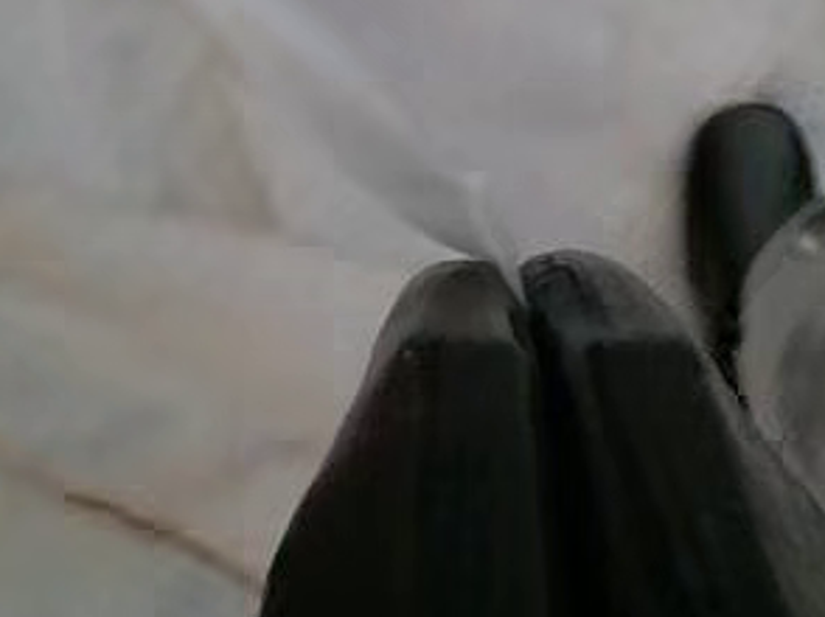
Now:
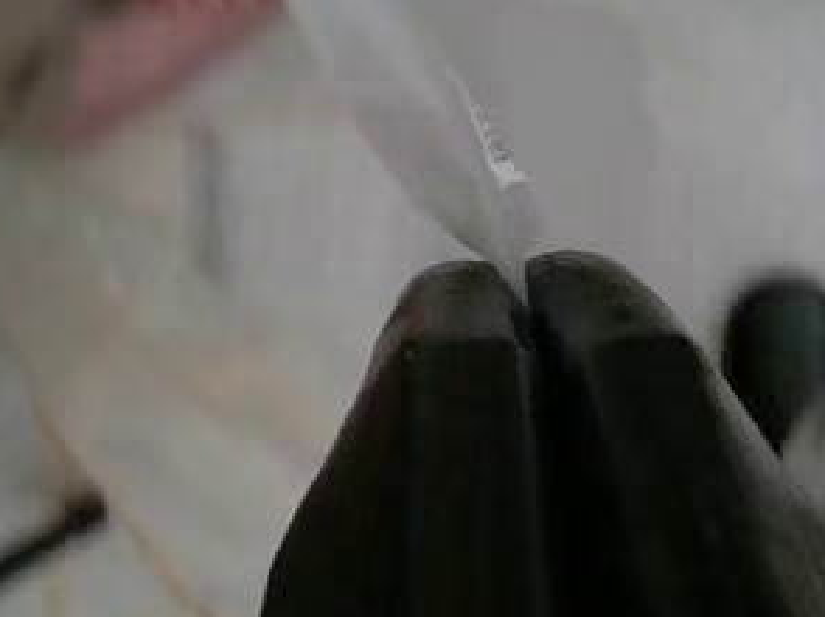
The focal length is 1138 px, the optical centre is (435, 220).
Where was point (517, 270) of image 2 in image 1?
on the gripper
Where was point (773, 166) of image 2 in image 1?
out of view
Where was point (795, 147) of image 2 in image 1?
out of view
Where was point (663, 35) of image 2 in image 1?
out of view
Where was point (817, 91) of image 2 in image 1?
out of view
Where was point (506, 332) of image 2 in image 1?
on the gripper
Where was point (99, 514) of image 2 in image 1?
out of view
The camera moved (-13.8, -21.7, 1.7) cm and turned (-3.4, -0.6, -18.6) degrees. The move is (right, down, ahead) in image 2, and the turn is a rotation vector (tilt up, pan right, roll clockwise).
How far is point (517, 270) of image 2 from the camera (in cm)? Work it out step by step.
Match in image 1: it moves with the camera, so can't triangulate
Estimated depth ≈ 9.8 cm
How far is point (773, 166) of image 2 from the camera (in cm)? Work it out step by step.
Match in image 1: out of view, so can't triangulate
Estimated depth ≈ 62.6 cm
